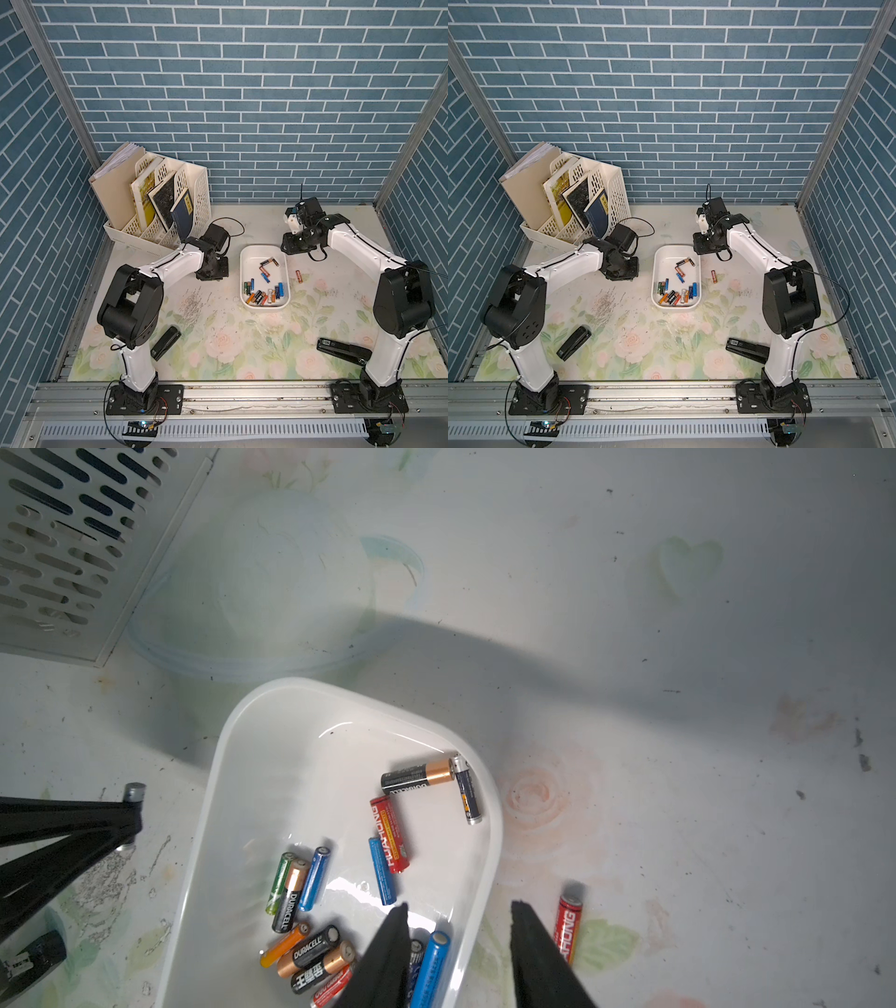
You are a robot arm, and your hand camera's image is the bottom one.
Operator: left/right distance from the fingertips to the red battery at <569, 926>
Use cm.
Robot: right by 7.1 cm
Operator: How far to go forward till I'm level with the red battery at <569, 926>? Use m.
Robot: approx. 0.058 m
